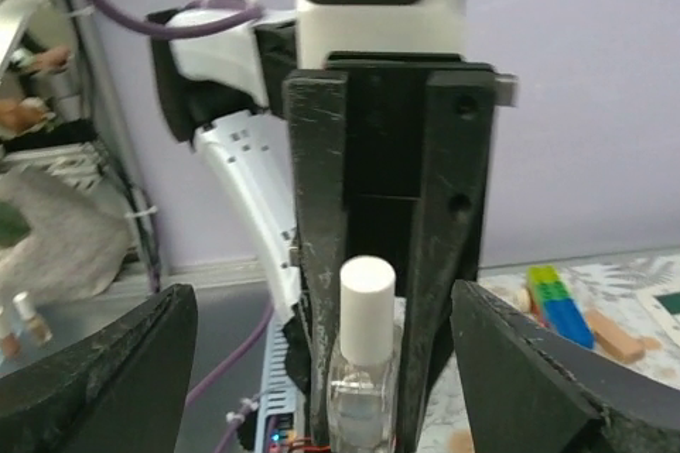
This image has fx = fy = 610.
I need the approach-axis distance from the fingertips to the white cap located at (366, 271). Approximately 1.9 cm.
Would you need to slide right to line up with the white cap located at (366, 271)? yep
